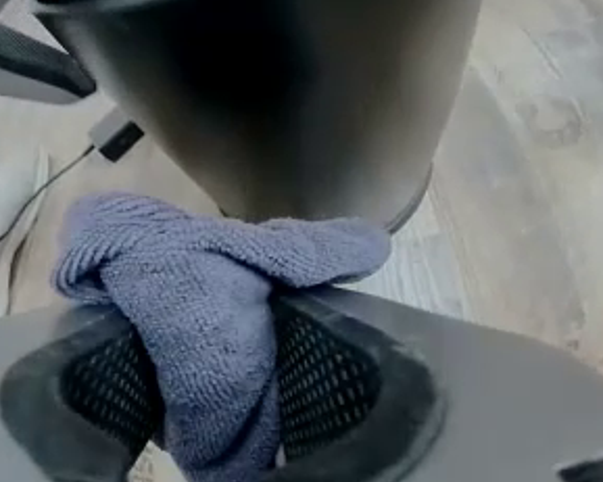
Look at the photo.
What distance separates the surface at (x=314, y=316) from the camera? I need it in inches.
2.8 inches
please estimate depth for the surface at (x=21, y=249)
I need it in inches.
13.3 inches
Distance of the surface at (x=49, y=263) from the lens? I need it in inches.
12.9 inches
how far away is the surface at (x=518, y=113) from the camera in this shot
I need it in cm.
28.3 centimetres
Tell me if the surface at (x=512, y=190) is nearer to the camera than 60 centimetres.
yes
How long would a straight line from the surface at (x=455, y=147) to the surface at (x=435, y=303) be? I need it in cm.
14.0 centimetres
